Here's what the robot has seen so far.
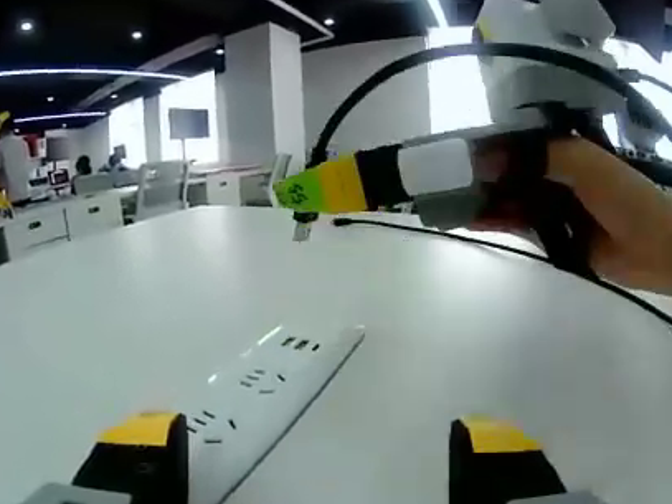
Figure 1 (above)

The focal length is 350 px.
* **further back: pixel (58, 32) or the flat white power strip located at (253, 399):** Pixel (58, 32)
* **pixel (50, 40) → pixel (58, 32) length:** 0.24m
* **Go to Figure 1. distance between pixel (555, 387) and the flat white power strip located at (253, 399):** 0.17m
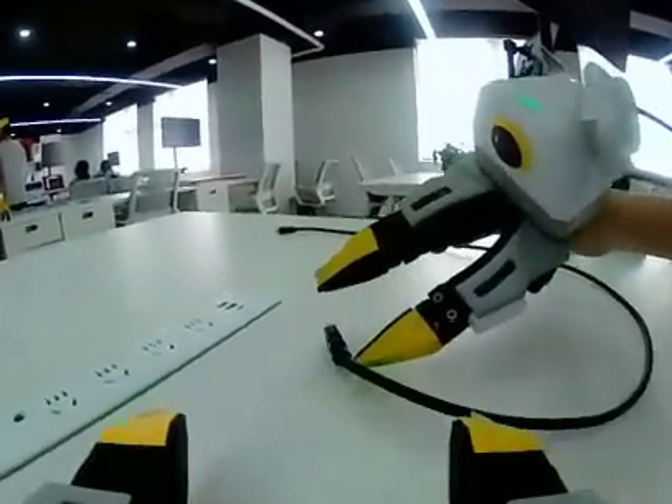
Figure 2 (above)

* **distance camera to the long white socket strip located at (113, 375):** 0.18m
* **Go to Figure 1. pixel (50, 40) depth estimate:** 2.49m
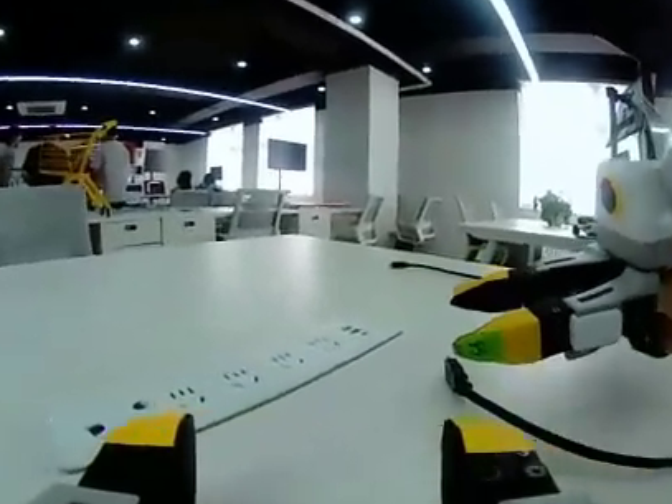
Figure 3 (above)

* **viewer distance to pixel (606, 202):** 0.18m
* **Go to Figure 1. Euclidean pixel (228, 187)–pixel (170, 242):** 2.36m
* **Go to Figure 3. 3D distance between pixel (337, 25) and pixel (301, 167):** 1.70m
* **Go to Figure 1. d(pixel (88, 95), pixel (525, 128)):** 7.22m
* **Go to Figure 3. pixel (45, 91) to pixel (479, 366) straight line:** 5.96m
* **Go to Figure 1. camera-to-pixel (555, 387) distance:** 0.16m
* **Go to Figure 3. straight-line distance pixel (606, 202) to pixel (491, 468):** 0.19m
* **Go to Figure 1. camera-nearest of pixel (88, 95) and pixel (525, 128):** Pixel (525, 128)
